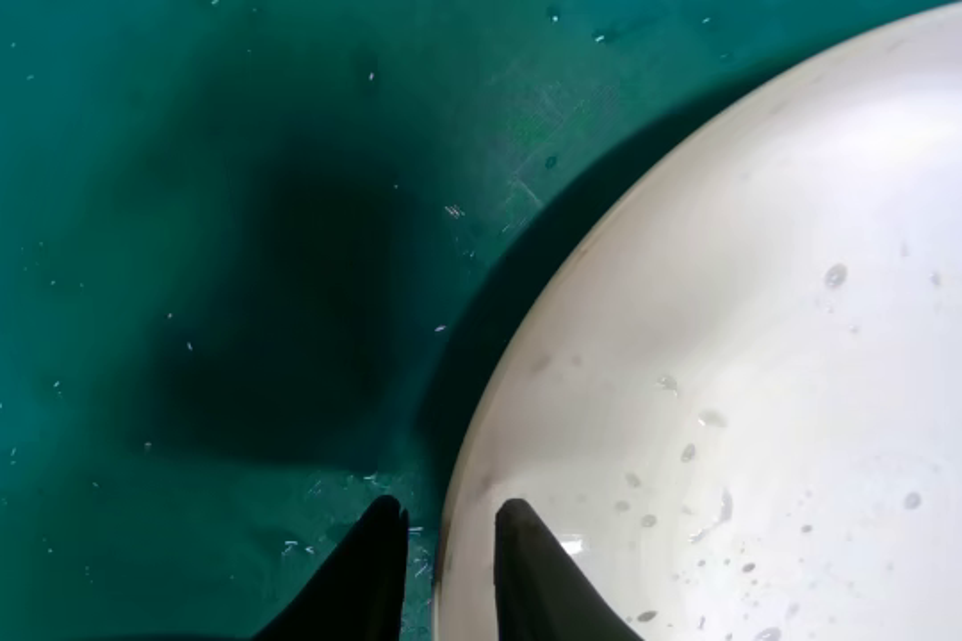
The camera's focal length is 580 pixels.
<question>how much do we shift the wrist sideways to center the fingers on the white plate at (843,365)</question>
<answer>Measured sideways from the fingers, the position of the white plate is 7.7 centimeters to the right.</answer>
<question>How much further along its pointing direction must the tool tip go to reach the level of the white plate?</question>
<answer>Along where the gripper points, the separation between its tips and the white plate is 2.6 centimeters.</answer>
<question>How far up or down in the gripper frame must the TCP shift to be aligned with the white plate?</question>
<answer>Aligning the fingers with the white plate, as seen in the wrist camera, takes a vertical move of 1.6 centimeters up.</answer>
